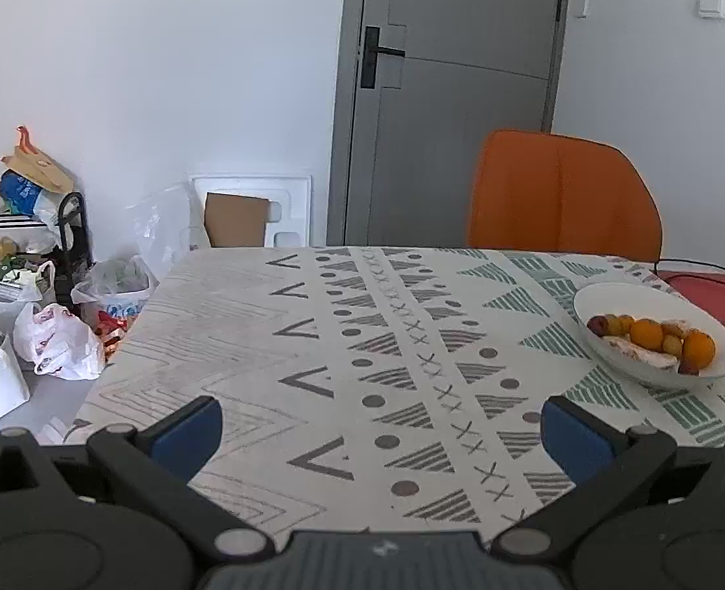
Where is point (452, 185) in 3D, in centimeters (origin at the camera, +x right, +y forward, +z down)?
(35.2, 186.2, -42.8)

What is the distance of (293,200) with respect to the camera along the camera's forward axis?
179.3 cm

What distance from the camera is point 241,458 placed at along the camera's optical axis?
31.4cm

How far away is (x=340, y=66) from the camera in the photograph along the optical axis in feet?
5.289

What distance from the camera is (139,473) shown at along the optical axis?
0.076 metres

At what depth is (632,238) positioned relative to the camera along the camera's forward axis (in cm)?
92.5

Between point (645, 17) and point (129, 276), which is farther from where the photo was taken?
point (129, 276)

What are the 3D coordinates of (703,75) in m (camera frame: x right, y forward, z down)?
(0.898, 0.958, -0.581)

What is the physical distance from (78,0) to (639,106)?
199.0 cm

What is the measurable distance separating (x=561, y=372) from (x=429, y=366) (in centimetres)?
12.6

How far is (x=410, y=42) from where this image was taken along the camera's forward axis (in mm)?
1605

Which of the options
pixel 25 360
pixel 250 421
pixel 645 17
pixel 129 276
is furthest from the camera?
pixel 129 276

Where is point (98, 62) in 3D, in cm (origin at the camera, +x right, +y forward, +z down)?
(-98.8, 146.0, -84.8)

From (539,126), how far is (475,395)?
1.719 meters

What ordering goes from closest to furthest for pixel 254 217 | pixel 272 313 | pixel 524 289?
pixel 272 313 → pixel 524 289 → pixel 254 217

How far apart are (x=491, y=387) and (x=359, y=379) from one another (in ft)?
0.373

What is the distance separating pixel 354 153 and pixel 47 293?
1220 millimetres

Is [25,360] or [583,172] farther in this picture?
[25,360]

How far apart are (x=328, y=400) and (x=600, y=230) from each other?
2.686ft

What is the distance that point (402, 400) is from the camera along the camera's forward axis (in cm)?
38.4

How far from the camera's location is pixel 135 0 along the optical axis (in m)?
1.387

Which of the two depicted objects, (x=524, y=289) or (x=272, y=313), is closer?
(x=272, y=313)

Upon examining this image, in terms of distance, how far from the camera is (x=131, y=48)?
146.7 centimetres
